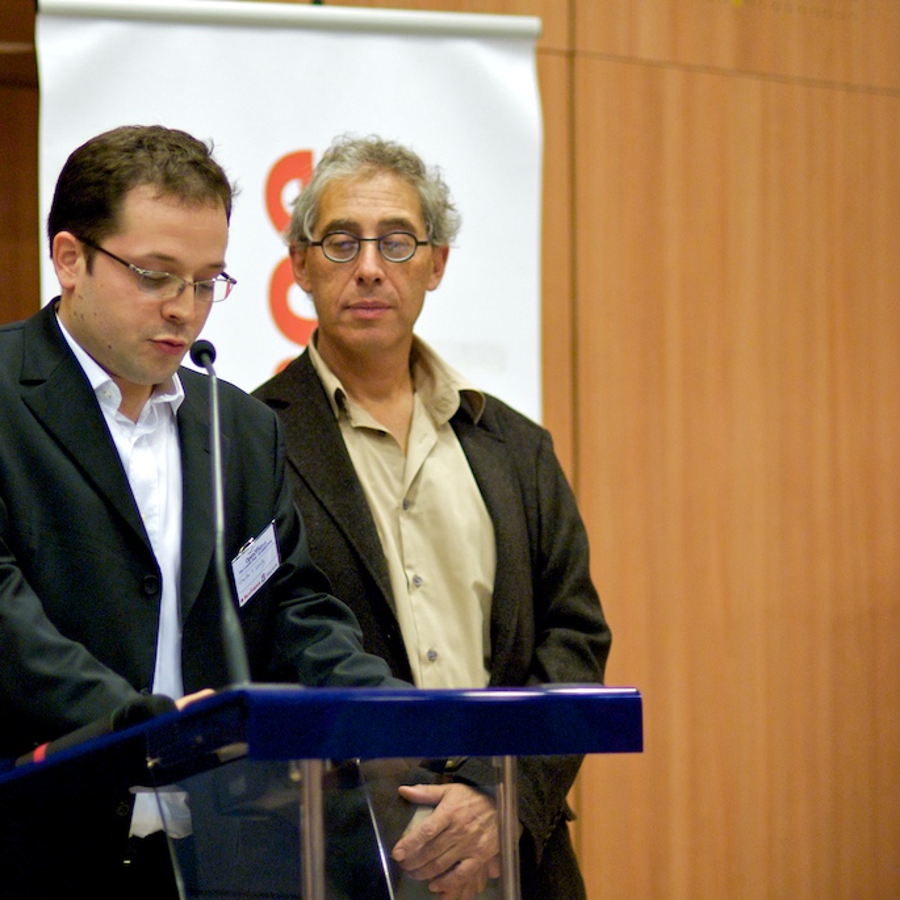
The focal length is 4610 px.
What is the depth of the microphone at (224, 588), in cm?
422.6
